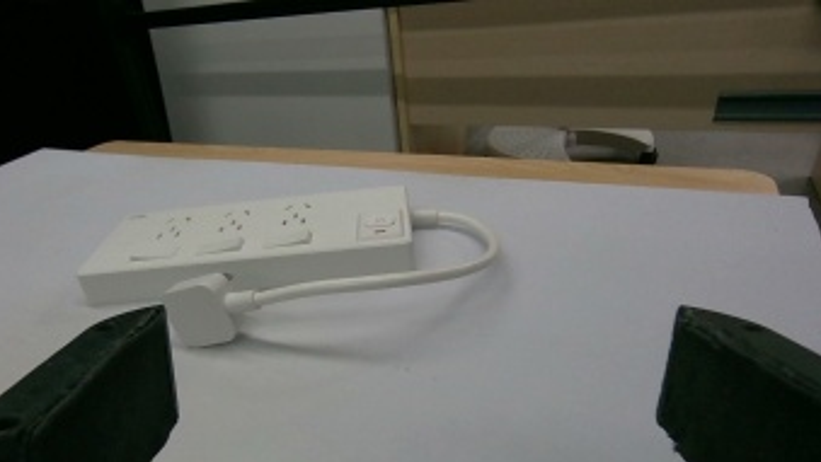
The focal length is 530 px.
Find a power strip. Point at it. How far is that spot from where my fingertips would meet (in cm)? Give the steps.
Where the fingertips would meet: at (408, 320), depth ≈ 11.2 cm
Power strip: at (277, 243), depth ≈ 32.8 cm
Forward = object depth - fingertip depth = 32.8 - 11.2 = 21.6 cm
Right of the fingertips ≈ -6.5 cm
Down from the fingertips ≈ -3.6 cm
Total distance = √(forward² + right² + down²) = √(21.6² + (-6.5)² + (-3.6)²) = 22.8 cm
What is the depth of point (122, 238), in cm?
36.7
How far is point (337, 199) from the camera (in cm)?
37.3
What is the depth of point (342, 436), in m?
0.22
